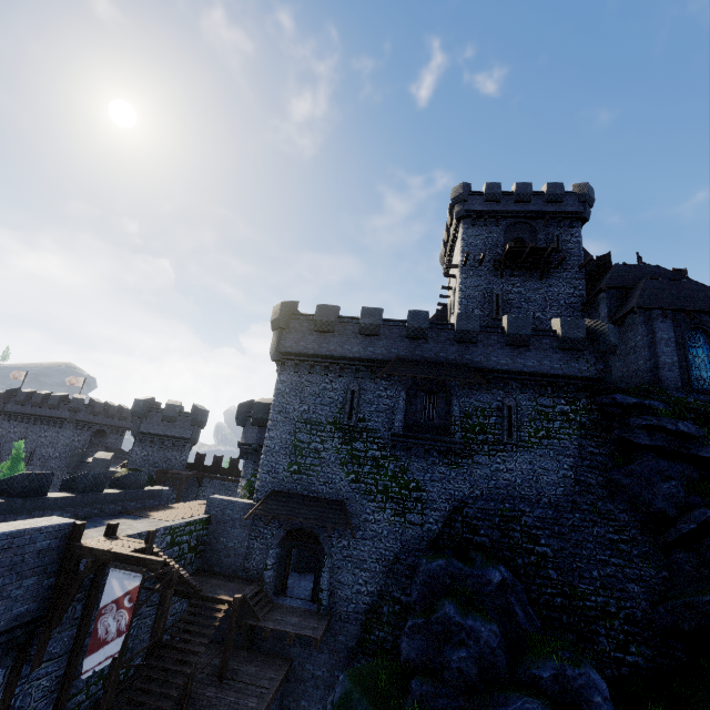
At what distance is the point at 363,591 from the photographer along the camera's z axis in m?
18.9

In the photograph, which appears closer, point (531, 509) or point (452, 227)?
point (531, 509)

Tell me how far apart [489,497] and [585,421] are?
696 centimetres

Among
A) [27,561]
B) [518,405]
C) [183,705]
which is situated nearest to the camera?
[27,561]

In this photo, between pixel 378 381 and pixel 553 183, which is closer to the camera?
pixel 378 381

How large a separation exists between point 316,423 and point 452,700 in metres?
13.8

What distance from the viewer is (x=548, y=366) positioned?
68.5ft

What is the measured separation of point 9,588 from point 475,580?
16.8 meters

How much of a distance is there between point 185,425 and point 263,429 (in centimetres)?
1445

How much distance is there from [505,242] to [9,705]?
3659 cm

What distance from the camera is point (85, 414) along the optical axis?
46.8m

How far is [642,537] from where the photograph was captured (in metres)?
17.5

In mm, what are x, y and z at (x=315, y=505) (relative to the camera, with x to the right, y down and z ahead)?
(-2252, 8594, 20297)

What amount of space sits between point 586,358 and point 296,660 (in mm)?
22776

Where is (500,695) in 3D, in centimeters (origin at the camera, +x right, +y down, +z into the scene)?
(543, 1265, 1321)

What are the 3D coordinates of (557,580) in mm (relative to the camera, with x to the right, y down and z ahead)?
(9900, 11039, 17359)

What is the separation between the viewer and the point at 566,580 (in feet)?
57.0

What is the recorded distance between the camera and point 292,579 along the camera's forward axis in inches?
908

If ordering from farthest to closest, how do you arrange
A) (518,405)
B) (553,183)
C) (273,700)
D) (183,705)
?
1. (553,183)
2. (518,405)
3. (273,700)
4. (183,705)

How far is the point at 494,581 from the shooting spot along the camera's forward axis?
16.0m

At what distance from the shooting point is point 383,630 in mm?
17688

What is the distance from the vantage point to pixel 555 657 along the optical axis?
14.0m
